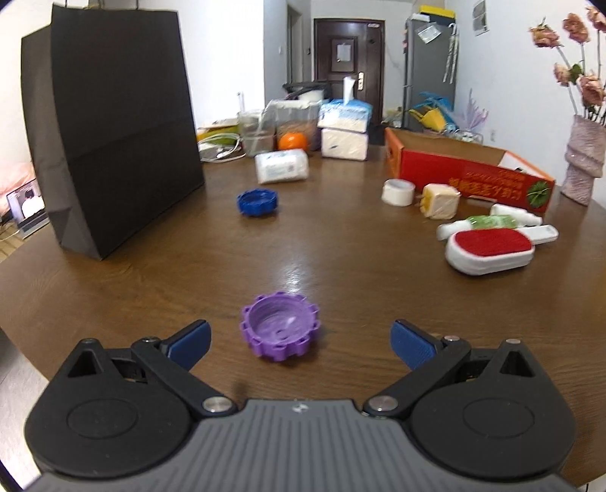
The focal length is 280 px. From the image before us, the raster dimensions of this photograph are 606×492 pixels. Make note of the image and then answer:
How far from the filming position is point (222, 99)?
2.61 m

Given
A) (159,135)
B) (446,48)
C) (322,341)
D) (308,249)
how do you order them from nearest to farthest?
(322,341), (308,249), (159,135), (446,48)

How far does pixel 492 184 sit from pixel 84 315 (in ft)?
1.95

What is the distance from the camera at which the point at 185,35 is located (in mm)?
2228

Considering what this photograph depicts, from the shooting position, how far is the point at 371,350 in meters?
0.19

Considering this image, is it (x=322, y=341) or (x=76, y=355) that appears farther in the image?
(x=322, y=341)

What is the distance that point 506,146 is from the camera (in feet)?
4.50

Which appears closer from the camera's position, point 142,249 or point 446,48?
point 142,249

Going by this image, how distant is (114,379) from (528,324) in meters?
0.29

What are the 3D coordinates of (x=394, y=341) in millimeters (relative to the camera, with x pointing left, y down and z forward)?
(-46, 44, 129)

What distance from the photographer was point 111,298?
23.1cm

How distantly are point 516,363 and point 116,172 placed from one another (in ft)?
1.30

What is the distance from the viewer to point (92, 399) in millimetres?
49

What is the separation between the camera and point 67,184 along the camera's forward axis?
23.0cm

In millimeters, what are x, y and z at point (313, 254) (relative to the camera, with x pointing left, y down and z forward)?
(-12, 2, 291)

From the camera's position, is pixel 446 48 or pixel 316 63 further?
pixel 316 63

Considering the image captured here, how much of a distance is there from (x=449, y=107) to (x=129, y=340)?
2.94 meters

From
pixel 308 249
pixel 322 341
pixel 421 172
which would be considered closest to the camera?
pixel 322 341

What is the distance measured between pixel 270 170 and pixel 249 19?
274.9 centimetres

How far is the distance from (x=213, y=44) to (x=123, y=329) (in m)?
3.14

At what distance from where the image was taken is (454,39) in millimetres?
2026

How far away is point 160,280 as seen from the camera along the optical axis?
0.26 m

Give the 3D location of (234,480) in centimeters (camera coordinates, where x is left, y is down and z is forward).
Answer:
(1.2, 4.0, 3.6)
